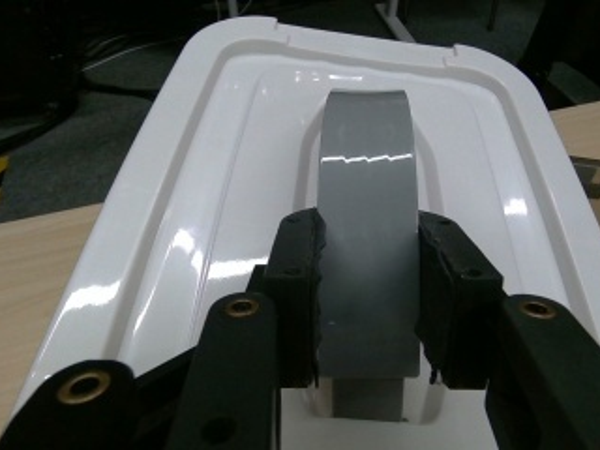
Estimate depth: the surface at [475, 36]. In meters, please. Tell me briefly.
Roughly 1.81 metres from the viewpoint.
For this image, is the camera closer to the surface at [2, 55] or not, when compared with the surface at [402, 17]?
yes
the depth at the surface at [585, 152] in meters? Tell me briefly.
0.46 metres or so.
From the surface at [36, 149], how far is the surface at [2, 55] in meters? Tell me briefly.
It comes to 0.29 metres.
